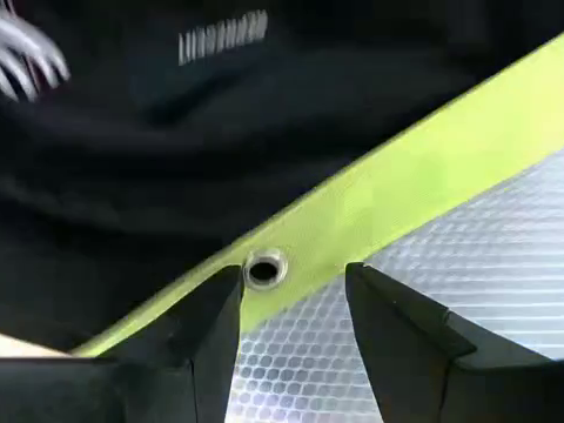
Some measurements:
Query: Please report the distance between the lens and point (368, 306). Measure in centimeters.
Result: Depth: 9.0 centimeters.
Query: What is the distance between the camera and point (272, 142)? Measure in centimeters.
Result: Close to 12.6 centimeters.
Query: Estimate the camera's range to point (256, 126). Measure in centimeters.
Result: Point (256, 126) sits about 12.6 centimeters away.
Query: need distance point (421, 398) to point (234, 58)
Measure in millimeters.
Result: About 111 millimeters apart.
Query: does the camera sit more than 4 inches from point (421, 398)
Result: No.
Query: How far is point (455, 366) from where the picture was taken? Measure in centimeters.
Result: About 5.8 centimeters.
